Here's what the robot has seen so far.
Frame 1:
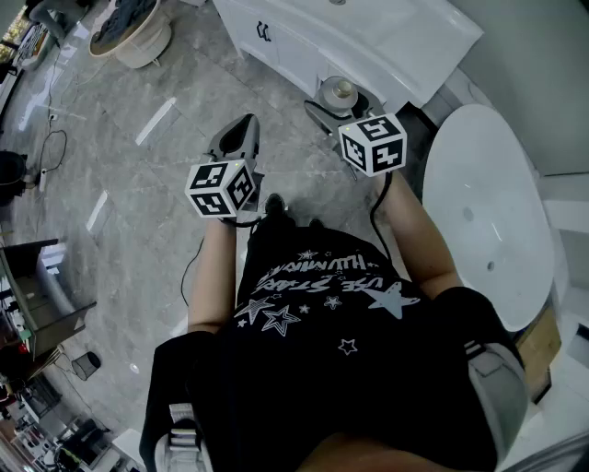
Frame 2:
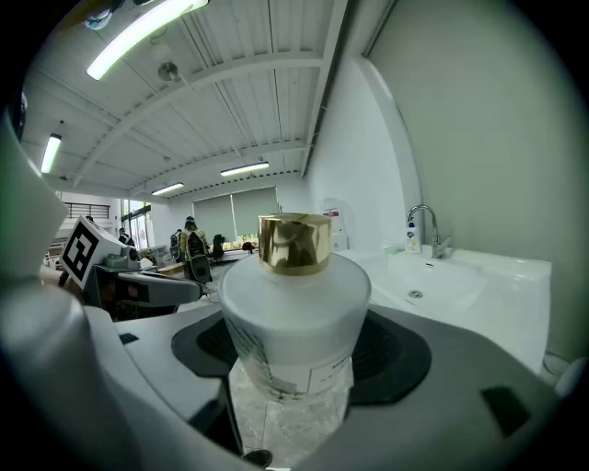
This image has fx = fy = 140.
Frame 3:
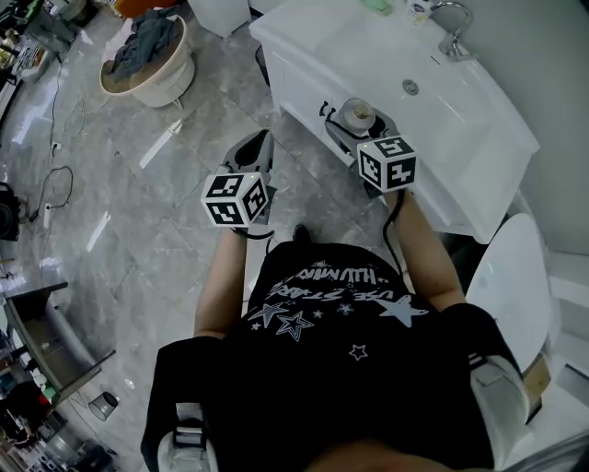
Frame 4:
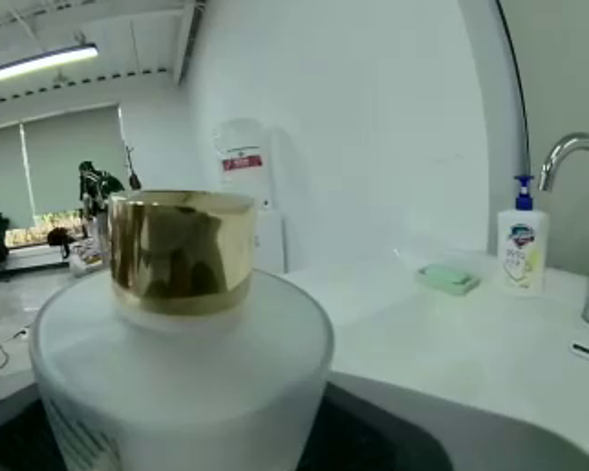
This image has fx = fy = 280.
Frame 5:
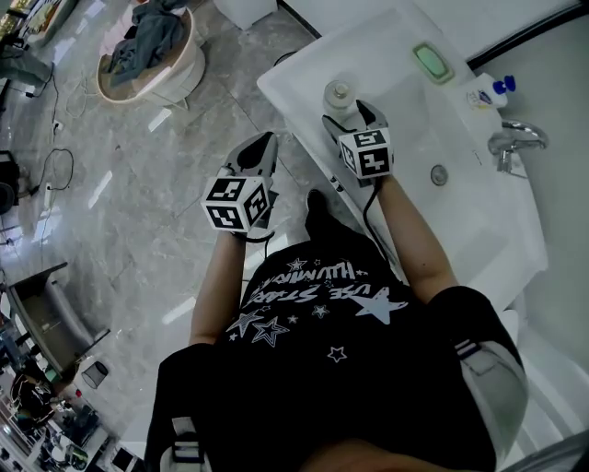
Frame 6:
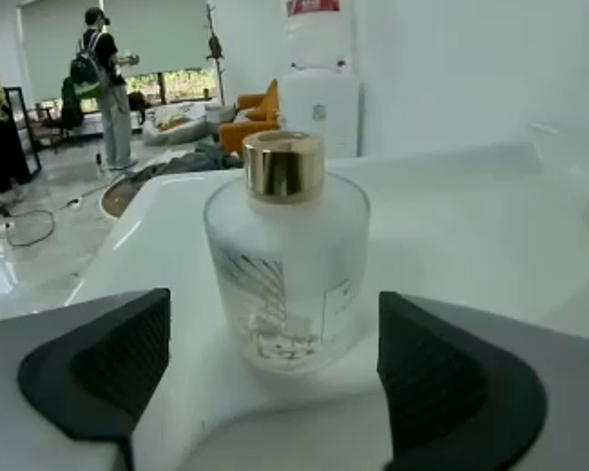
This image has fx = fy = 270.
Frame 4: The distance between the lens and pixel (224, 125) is 1.35 metres.
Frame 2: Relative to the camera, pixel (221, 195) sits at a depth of 4.71 metres.
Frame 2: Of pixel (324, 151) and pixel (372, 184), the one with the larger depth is pixel (324, 151).
